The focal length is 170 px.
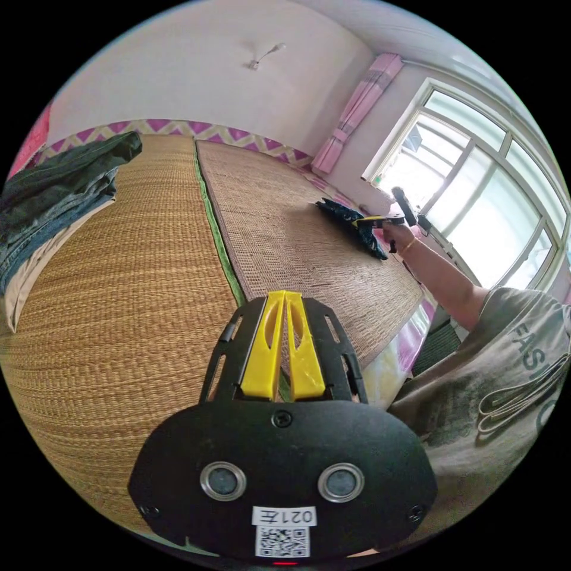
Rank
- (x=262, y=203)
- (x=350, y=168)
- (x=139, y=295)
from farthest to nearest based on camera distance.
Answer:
(x=350, y=168), (x=262, y=203), (x=139, y=295)

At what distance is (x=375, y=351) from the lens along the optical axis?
1.232 ft

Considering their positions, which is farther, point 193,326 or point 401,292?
point 401,292

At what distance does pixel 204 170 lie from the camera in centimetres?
63.6

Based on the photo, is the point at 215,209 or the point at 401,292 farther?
the point at 401,292

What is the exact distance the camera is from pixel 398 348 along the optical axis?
0.431 m

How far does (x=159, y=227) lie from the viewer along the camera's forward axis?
301 mm

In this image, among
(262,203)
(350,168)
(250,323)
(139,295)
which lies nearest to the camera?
(250,323)

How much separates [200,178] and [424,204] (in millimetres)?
2151

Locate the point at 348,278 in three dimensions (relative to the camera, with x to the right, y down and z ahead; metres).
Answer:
(0.201, -0.041, 0.524)

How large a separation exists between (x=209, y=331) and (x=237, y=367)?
0.196 m

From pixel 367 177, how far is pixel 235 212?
2096 mm

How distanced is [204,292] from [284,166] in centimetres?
196.2

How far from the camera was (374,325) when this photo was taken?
440mm

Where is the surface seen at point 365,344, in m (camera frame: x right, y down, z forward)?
(0.194, 0.129, 0.374)

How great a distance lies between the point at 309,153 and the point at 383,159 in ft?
3.637

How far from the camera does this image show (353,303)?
450 mm

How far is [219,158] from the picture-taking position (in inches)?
35.47

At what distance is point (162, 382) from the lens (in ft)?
0.519

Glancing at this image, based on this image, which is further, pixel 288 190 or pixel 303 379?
pixel 288 190

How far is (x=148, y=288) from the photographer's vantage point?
8.74 inches

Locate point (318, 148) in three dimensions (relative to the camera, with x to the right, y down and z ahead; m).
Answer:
(0.494, -2.178, 2.007)

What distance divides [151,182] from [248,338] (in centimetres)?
67.0
